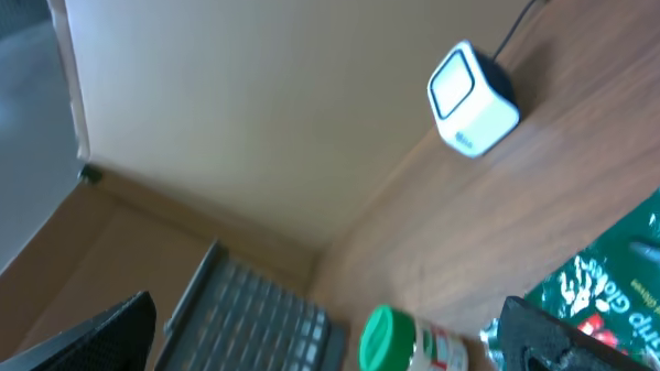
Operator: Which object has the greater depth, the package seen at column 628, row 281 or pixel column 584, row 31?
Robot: pixel column 584, row 31
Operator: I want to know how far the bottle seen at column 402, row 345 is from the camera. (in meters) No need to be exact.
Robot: 0.31 m
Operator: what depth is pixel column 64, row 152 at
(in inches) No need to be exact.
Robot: 92 in
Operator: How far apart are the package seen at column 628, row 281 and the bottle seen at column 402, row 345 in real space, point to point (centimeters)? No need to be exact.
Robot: 17 cm
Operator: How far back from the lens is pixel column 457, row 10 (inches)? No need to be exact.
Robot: 21 in
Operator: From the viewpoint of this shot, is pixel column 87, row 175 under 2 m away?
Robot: yes
